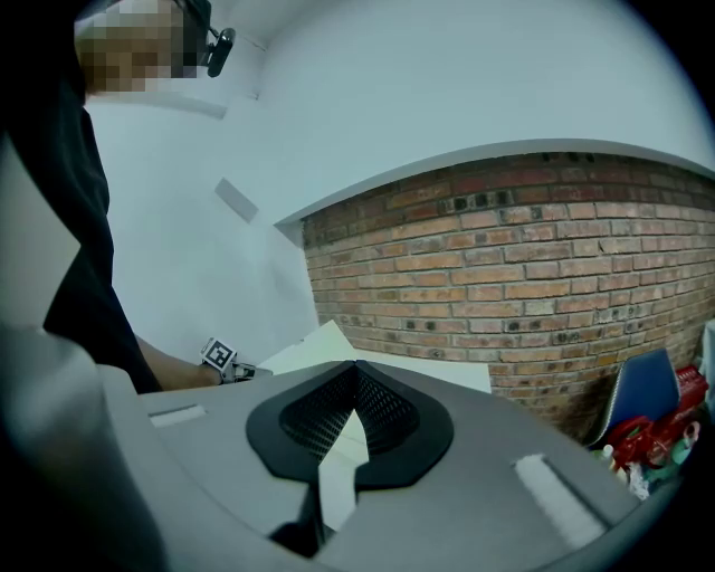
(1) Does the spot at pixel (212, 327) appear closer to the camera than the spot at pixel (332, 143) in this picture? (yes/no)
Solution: No
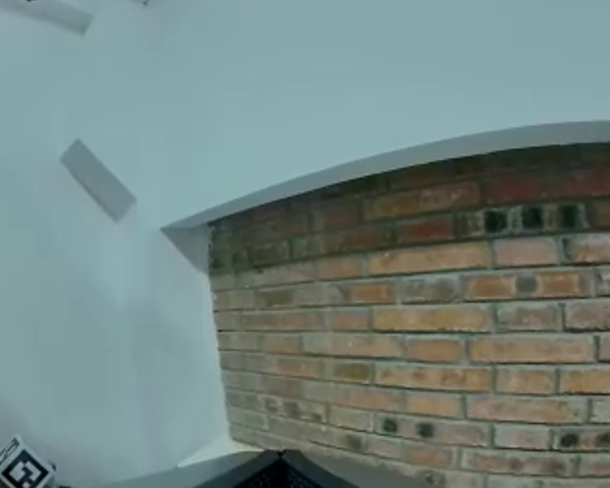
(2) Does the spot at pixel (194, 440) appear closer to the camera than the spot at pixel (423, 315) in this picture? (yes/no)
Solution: No
